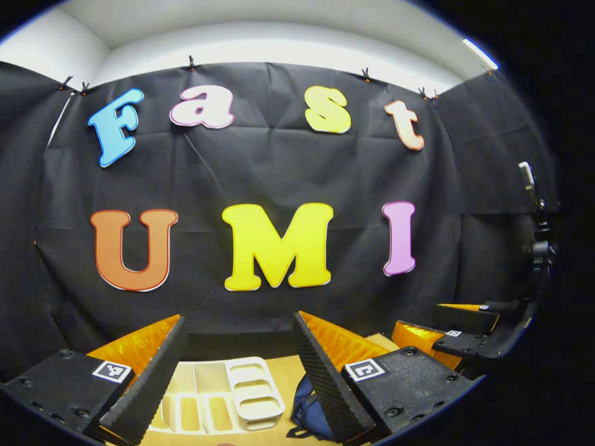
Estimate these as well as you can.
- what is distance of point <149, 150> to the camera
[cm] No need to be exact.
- It's 43 centimetres away.
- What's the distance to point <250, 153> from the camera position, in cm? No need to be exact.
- Point <250, 153> sits about 51 centimetres away.
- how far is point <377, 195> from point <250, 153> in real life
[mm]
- That's roughly 372 millimetres.
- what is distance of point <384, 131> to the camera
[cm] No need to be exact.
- 58 centimetres, roughly.
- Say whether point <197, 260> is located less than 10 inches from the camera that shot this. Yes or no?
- no
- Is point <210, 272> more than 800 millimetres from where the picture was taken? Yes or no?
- no
